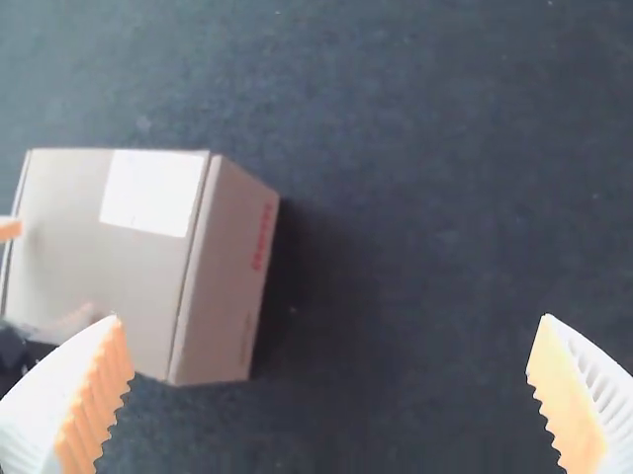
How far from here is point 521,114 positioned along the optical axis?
327mm

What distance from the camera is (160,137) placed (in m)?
0.412

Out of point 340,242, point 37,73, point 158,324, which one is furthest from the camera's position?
point 37,73

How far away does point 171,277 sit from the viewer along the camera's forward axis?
0.279 metres

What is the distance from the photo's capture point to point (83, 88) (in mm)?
458

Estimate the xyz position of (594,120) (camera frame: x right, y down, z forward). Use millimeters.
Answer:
(179, -85, 309)

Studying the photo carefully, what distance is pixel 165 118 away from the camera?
1.359ft

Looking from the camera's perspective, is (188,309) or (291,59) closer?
(188,309)

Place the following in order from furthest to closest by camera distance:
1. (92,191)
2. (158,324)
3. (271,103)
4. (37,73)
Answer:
(37,73)
(271,103)
(92,191)
(158,324)

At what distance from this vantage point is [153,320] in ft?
0.910

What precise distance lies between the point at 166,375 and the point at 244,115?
0.206m

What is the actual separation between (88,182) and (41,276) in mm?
71

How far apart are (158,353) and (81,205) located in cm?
11.0

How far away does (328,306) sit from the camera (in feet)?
1.125

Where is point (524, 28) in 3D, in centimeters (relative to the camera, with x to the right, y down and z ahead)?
(14.4, -15.9, 33.6)

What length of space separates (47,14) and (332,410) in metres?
0.549

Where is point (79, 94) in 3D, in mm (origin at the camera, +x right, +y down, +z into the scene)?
(-237, -150, 459)

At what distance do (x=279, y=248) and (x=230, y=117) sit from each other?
11.1cm

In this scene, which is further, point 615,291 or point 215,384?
point 215,384

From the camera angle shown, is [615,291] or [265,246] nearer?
[615,291]

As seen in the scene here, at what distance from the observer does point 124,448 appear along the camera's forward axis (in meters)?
0.370

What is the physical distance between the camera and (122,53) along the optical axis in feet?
1.476

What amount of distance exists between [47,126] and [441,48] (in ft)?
1.233
